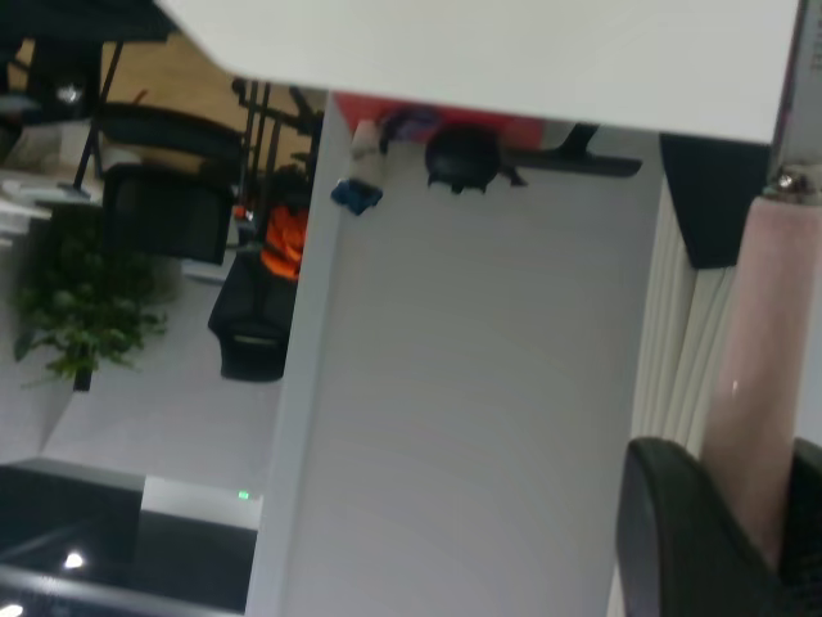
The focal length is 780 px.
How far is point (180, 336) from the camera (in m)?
5.774
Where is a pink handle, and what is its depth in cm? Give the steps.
Position in the image: (758, 386)
Edges: (738, 522), (782, 202)
Size in the image = sqrt((782 - 738)^2 + (522 - 202)^2) = 323 px
Actual size: about 4.5 cm
Depth = focal length * actual size / size in the image = 780 * 4.5 / 323 = 10.9 cm
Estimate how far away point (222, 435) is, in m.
5.608
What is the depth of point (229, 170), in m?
3.169
